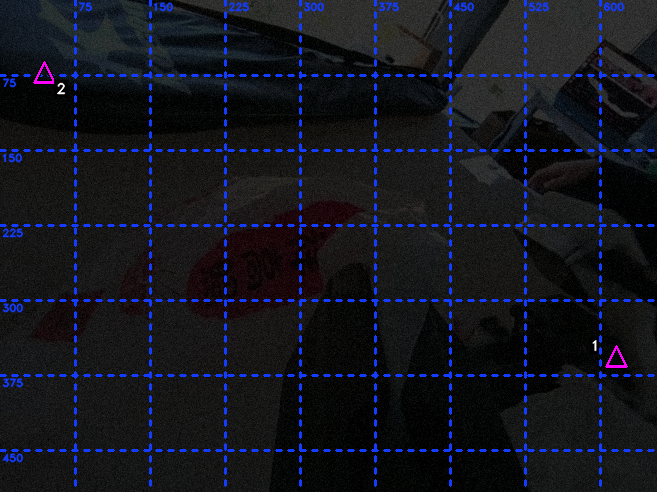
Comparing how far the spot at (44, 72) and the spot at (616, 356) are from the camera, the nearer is the spot at (616, 356).
